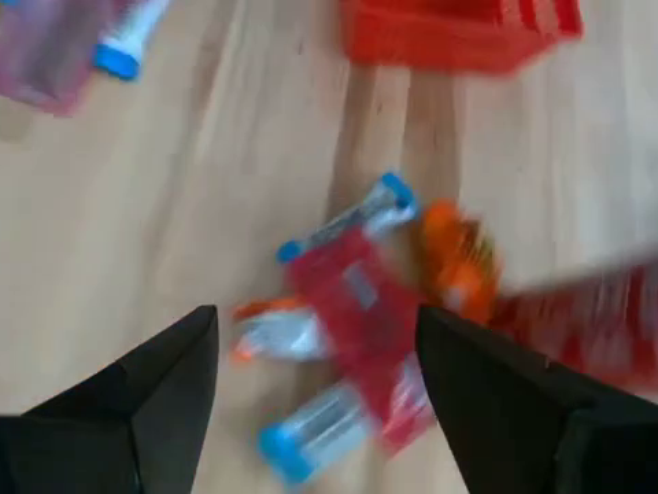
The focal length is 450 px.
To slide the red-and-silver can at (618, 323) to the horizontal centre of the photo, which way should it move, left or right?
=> left
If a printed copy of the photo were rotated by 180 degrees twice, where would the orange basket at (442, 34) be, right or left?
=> right
